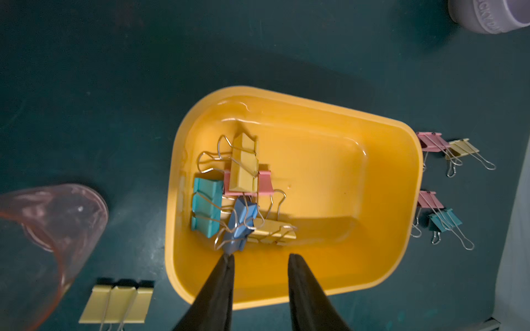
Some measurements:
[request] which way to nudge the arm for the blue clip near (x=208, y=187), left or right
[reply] Left
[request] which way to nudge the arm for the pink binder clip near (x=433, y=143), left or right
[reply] Right
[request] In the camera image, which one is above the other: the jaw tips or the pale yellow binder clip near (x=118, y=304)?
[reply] The jaw tips
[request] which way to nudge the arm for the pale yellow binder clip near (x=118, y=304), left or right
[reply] Left
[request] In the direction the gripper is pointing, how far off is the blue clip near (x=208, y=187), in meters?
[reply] 0.085 meters
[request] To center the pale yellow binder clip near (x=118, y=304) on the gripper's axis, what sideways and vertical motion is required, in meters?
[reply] Left by 0.134 meters; down by 0.104 meters
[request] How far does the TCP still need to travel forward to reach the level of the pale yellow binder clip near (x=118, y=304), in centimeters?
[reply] 3.6 centimeters
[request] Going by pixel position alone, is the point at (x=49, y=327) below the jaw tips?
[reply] Yes
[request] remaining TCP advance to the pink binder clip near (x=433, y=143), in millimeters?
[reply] 191 millimeters
